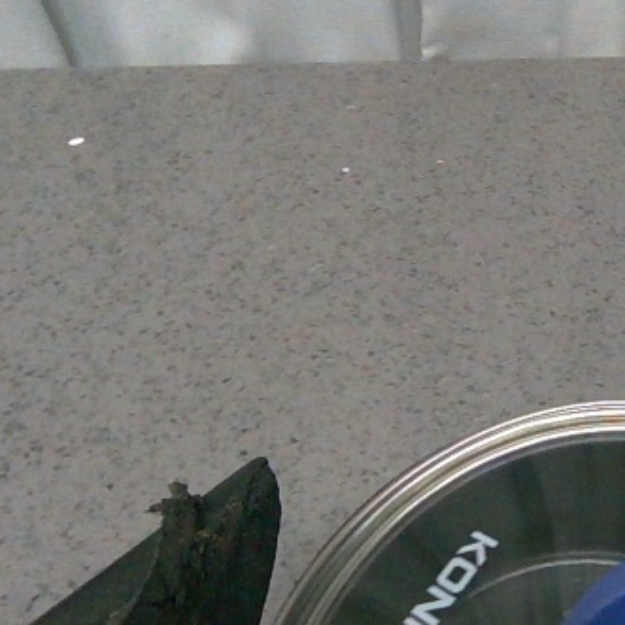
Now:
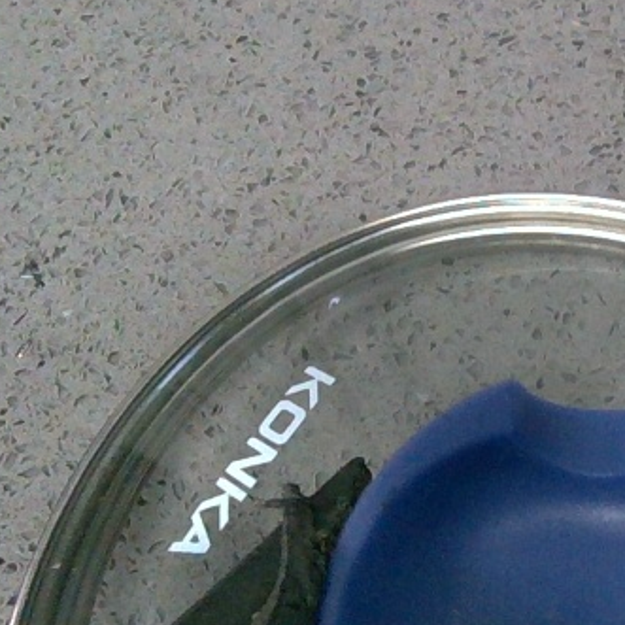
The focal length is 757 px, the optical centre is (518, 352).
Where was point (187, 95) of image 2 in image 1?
out of view
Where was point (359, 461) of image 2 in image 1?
on the gripper
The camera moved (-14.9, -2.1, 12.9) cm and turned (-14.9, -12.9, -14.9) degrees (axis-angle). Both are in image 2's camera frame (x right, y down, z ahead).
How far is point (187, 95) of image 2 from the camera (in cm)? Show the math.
In image 1: out of view, so can't triangulate
Depth by eye ≈ 17.4 cm
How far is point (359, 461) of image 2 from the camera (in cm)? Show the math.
In image 1: it moves with the camera, so can't triangulate
Depth by eye ≈ 9.7 cm
